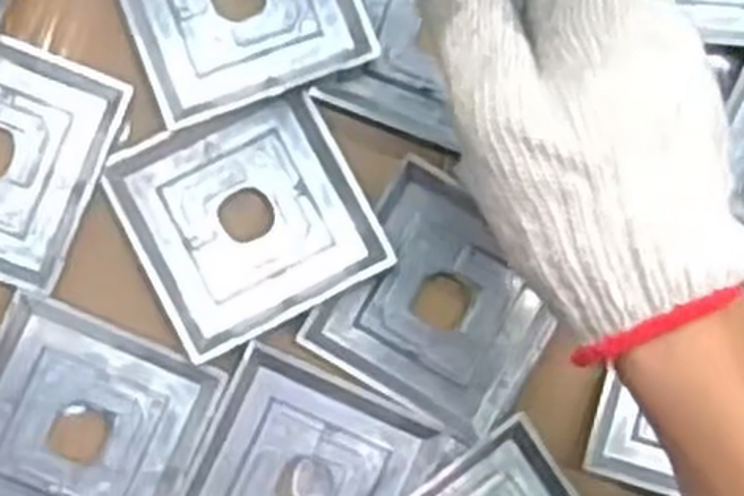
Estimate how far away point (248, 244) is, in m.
0.450
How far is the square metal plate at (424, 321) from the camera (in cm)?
46.7
